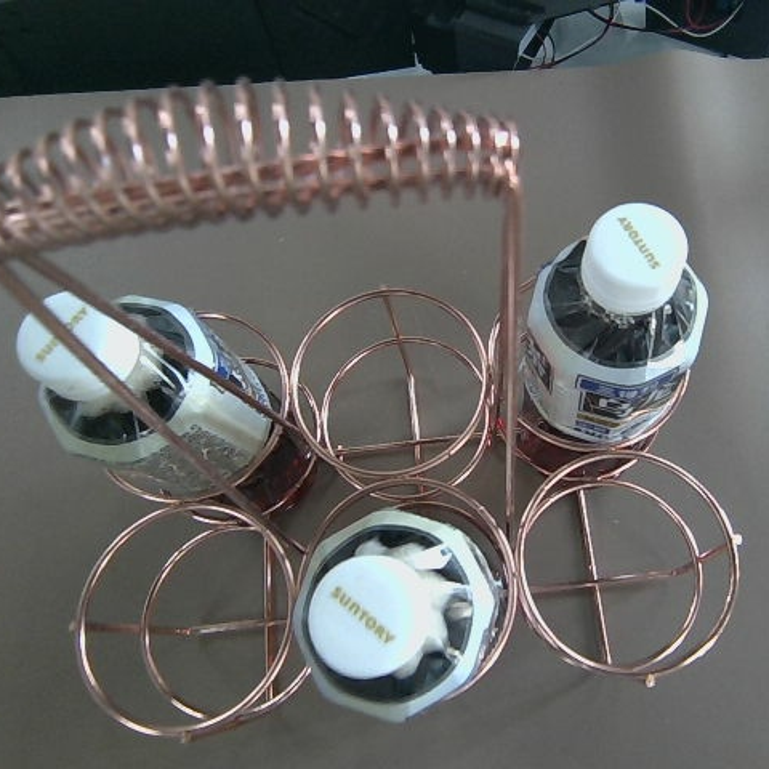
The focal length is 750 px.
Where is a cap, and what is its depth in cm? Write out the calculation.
Location: (635, 255)
Opposite edges: (616, 312), (652, 205)
Size in the image = sqrt((652 - 616)^2 + (312 - 205)^2) = 113 px
True size ≈ 3.4 cm
Distance from the camera = focal length * true size / size in the image = 750 * 3.4 / 113 = 22.6 cm
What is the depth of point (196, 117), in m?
0.127
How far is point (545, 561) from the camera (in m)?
0.406
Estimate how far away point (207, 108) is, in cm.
12.7
